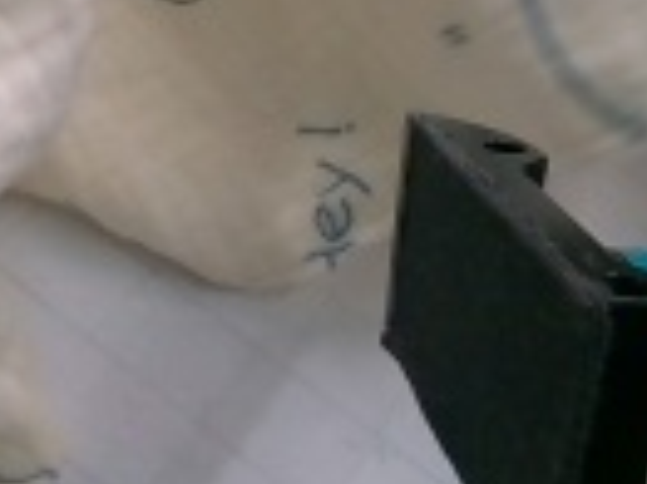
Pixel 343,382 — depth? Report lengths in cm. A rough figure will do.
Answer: 20
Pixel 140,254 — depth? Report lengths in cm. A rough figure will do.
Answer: 20
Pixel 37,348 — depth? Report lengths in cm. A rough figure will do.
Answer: 17
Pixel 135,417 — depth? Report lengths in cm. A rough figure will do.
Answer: 17
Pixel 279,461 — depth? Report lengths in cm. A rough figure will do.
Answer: 18
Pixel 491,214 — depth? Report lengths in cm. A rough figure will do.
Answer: 9
